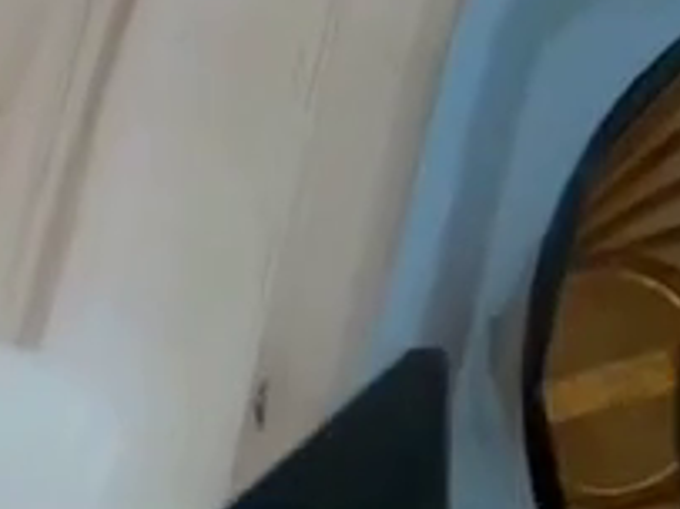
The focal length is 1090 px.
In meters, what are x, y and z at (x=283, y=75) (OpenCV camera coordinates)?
(-0.013, -0.044, 0.266)

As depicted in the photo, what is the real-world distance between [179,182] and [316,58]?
1.76 inches

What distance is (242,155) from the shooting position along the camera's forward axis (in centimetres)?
26.4

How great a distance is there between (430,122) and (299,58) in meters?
0.036

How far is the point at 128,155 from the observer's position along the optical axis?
264mm

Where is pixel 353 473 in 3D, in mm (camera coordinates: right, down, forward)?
(1, 15, 77)

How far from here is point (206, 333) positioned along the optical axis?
26.0 centimetres

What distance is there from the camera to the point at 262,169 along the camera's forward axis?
26.4 centimetres

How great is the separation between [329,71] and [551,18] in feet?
0.182

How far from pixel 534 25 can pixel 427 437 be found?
0.189 meters

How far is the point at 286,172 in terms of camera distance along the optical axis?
0.865ft

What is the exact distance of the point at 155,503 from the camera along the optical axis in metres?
0.256

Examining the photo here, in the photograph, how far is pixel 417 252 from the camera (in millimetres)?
256

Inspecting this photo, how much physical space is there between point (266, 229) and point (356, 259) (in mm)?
23

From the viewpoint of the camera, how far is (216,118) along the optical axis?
26.5cm

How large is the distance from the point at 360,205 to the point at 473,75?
0.136 ft

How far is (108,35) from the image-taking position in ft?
0.878

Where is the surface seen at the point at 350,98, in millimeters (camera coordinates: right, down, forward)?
(3, -38, 265)
